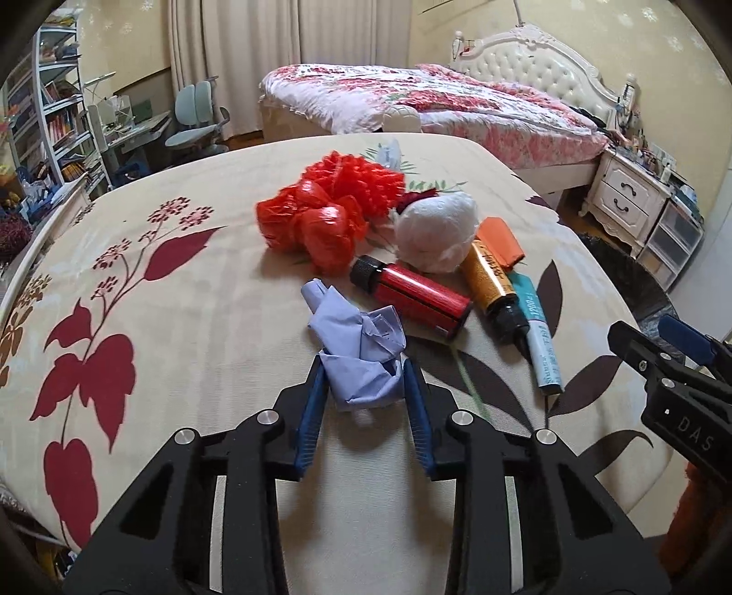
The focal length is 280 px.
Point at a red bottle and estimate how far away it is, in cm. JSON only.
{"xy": [412, 298], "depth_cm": 14.4}
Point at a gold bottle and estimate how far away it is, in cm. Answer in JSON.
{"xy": [492, 284], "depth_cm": 15.2}
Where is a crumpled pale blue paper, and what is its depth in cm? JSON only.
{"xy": [362, 353], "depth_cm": 11.3}
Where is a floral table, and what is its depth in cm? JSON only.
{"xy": [183, 298], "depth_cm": 16.8}
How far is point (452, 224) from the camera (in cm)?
14.7
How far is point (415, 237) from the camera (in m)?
0.157
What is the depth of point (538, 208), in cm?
26.4
